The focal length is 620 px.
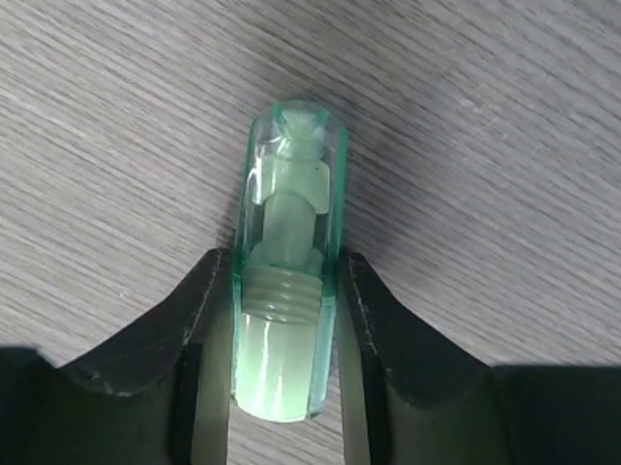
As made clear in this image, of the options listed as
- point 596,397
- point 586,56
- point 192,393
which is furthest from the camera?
point 586,56

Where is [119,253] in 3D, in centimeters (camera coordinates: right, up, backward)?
(-4.8, -0.5, -15.7)

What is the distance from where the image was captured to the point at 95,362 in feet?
0.27

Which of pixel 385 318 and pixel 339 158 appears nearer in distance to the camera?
pixel 385 318

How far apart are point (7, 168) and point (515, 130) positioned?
0.12 m

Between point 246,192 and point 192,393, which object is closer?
point 192,393

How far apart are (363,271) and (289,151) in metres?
0.03

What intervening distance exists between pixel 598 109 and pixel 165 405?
106 millimetres

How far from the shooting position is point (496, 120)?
0.13 metres

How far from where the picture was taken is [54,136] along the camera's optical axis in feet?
0.46

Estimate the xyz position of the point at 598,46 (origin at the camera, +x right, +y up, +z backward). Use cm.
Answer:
(5.7, 3.7, -12.0)

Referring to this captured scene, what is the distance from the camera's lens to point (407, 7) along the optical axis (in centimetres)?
11.9

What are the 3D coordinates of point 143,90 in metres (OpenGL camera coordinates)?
(-0.037, 0.031, -0.133)

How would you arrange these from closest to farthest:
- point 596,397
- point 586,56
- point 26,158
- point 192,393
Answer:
point 596,397
point 192,393
point 586,56
point 26,158

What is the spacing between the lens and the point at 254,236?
0.14 meters

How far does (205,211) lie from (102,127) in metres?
0.03

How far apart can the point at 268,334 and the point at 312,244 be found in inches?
0.90

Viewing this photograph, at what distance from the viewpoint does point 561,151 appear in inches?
5.23

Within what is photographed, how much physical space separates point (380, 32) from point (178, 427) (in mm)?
86

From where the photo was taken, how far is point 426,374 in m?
0.08

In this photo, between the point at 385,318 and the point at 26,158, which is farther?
the point at 26,158

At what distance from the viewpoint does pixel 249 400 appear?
0.485 ft

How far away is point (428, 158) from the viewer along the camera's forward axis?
136mm
